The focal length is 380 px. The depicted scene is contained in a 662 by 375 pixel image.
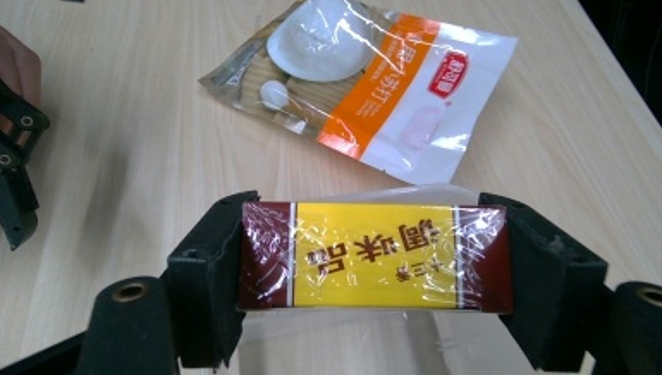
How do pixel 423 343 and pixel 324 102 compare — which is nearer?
pixel 423 343

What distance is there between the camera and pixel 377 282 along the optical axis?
78 millimetres

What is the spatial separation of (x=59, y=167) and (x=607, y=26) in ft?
4.743

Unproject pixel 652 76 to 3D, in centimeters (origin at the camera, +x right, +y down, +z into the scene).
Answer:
(94.6, -32.7, 109.7)

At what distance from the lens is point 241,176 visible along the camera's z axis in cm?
27.5

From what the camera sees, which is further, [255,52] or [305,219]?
[255,52]

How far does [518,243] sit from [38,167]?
31.3cm

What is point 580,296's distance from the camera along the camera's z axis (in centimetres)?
6.8

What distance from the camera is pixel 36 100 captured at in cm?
22.0

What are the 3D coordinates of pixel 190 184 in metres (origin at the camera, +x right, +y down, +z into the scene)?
(-0.102, -0.002, 0.269)

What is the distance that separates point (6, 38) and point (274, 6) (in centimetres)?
22.5

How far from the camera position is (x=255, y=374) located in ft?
0.706

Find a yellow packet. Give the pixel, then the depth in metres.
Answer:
[375, 257], 0.079 metres

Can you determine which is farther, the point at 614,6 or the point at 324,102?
the point at 614,6

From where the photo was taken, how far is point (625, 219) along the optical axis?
287 millimetres

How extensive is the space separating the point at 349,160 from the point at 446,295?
215 mm

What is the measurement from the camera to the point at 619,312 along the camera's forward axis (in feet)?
0.204

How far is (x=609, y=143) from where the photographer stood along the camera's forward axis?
1.059 feet
